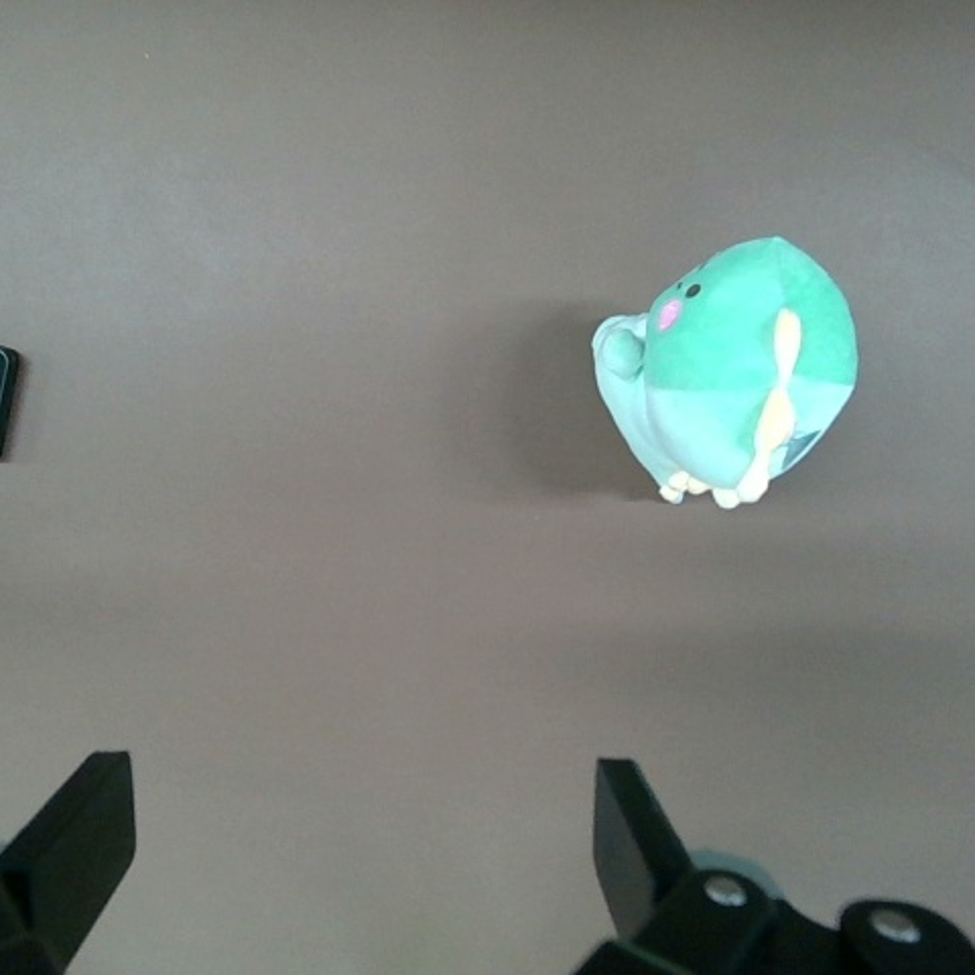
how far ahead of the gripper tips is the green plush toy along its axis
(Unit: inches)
9.0 in
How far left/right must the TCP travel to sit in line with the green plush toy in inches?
6.3 in to the right
